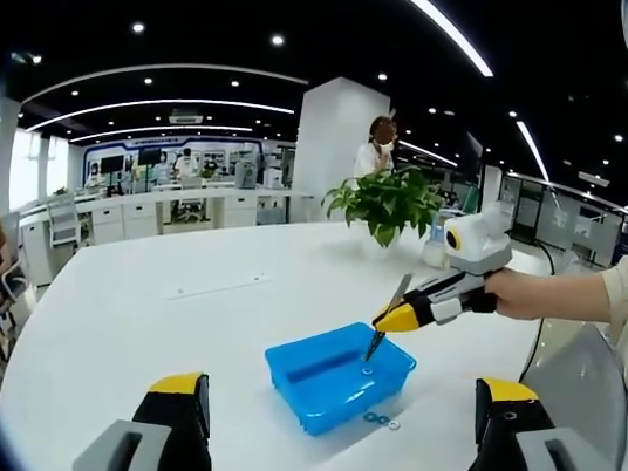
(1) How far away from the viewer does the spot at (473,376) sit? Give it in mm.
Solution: 290 millimeters
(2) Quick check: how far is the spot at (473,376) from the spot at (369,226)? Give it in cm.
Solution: 56.1 centimeters
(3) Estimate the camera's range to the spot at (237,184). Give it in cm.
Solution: 315.0 centimeters
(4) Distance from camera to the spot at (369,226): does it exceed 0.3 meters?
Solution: yes
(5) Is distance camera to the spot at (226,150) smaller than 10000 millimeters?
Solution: yes
